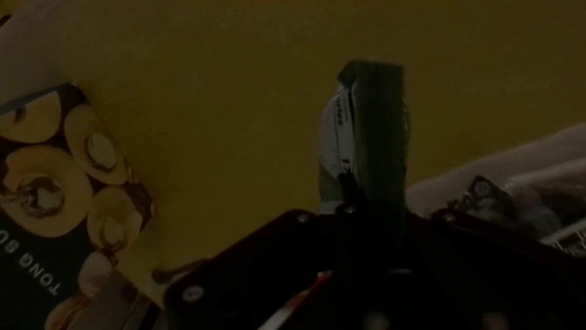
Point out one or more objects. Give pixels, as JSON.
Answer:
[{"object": "packet", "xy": [380, 123]}]

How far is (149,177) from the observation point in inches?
19.21

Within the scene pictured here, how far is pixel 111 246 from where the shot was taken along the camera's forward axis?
0.418 m

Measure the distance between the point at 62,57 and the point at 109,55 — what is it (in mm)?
63

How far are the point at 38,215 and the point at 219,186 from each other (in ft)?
0.675

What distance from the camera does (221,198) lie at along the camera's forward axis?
0.491 metres

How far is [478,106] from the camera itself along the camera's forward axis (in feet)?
1.173

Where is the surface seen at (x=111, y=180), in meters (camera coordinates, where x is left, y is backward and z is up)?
(0.241, -0.440, -0.019)

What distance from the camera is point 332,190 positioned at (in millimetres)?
163

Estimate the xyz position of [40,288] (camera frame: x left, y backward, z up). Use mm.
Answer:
(253, -334, -121)

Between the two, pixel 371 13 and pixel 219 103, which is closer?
pixel 371 13

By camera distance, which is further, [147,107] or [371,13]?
[147,107]

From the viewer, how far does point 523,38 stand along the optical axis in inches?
12.46

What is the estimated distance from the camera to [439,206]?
41.7cm

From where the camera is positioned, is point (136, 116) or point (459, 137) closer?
point (459, 137)

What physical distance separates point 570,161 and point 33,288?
1.876ft

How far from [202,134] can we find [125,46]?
5.19 inches

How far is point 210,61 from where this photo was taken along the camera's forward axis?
379 millimetres
